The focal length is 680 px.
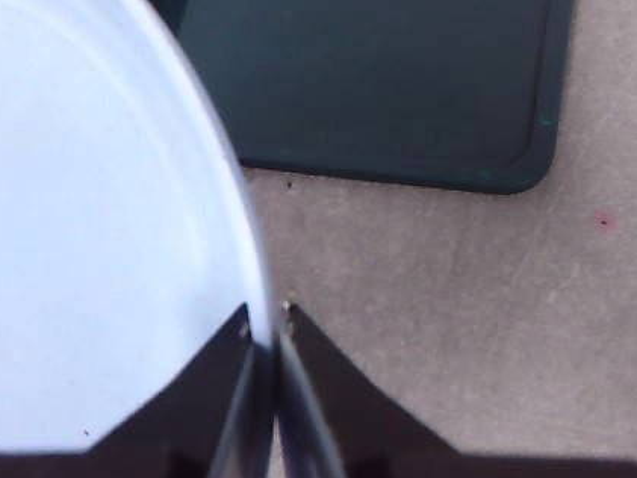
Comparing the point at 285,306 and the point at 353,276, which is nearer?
the point at 285,306

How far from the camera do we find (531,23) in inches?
14.96

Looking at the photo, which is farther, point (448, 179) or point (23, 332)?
point (448, 179)

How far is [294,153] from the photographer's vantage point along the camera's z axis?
381 mm

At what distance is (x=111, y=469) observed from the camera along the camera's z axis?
5.7cm

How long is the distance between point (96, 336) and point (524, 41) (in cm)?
30.1

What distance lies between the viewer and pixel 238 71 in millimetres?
412

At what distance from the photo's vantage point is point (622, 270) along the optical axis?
33.3 cm

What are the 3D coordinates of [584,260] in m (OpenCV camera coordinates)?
(0.126, 0.010, 0.337)

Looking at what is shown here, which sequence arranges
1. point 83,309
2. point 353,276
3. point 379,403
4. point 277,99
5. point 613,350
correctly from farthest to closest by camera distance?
1. point 277,99
2. point 353,276
3. point 613,350
4. point 83,309
5. point 379,403

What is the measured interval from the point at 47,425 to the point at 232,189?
0.317 feet

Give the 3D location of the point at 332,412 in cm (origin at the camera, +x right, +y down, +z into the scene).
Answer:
(0.2, 2.3, 9.1)

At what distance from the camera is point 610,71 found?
364 millimetres

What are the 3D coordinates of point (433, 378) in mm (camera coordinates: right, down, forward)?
(54, 66, 333)

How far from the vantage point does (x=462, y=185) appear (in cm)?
35.7

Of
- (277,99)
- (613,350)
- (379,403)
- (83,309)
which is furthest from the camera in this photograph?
(277,99)

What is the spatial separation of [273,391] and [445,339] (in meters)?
0.230

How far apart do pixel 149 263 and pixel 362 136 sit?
243 mm

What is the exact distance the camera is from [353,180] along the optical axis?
1.230ft

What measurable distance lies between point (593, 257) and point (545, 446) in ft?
0.297

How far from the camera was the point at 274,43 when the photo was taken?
0.413 metres

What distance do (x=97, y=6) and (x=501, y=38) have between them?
11.54 inches

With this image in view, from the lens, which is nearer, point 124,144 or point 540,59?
point 124,144
